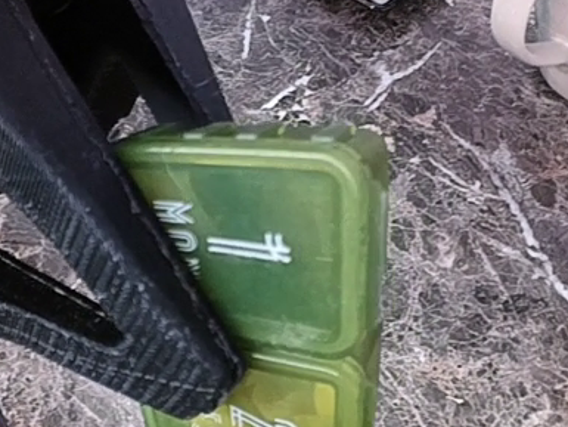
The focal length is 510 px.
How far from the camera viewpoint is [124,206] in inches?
2.54

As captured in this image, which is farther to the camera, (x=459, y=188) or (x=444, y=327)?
(x=459, y=188)

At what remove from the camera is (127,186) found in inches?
2.60

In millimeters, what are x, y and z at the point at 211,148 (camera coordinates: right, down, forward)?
(-9, -8, 63)

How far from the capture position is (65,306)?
7.5cm

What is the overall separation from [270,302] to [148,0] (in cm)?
6.5

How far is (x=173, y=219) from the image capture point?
0.067 m

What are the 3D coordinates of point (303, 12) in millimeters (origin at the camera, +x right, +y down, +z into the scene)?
(16, -154, 368)

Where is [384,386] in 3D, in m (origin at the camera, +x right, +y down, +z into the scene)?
(0.052, 0.088, 0.245)

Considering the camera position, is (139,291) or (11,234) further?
(11,234)

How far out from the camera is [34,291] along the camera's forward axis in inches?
3.01

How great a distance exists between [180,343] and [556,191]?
0.251 m

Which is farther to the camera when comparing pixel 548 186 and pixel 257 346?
pixel 548 186

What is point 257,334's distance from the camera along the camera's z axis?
0.068 m

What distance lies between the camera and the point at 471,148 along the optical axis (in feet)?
0.918

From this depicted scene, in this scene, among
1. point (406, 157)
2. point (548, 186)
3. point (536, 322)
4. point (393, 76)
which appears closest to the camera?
point (536, 322)

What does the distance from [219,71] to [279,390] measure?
1.097 ft

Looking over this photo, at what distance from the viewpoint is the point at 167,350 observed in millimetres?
66

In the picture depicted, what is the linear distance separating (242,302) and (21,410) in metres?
0.338

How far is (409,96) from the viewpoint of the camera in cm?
30.7

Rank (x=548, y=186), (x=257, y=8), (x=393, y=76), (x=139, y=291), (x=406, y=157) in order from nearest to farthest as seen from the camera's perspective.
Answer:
(x=139, y=291) → (x=548, y=186) → (x=406, y=157) → (x=393, y=76) → (x=257, y=8)
